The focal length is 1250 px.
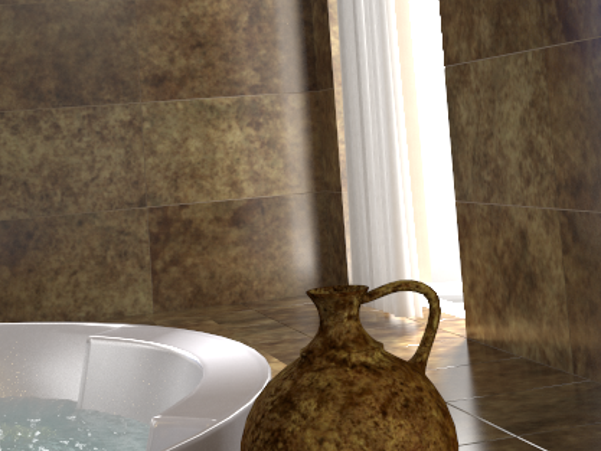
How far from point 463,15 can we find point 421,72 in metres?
1.10

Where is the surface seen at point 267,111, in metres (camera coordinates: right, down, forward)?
(-0.12, -0.40, 4.41)

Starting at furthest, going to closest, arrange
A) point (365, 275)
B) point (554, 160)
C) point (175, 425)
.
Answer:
point (365, 275) → point (554, 160) → point (175, 425)

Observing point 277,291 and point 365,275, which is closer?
point 365,275

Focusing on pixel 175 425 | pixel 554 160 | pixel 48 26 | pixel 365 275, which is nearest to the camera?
pixel 175 425

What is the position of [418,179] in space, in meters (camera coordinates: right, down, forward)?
(0.40, -0.16, 4.27)

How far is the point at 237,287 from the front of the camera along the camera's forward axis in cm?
441

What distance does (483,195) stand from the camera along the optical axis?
314cm

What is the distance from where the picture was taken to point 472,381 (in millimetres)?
2798

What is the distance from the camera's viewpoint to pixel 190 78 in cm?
432

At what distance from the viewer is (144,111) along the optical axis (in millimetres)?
4289

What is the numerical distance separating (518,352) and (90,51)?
1.93 meters

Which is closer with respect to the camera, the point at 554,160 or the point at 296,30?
the point at 554,160

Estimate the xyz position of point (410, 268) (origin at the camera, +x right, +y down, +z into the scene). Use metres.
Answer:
(0.31, 0.12, 3.60)

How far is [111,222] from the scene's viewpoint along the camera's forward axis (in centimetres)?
428

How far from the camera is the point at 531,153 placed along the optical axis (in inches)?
112

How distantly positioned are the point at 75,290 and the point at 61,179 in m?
0.37

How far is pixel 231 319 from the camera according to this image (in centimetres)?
405

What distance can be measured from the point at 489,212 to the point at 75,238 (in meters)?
1.67

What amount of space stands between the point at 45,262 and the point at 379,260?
3.79 ft

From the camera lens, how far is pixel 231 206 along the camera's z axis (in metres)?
4.39

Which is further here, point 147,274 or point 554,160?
point 147,274

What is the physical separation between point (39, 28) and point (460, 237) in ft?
5.61
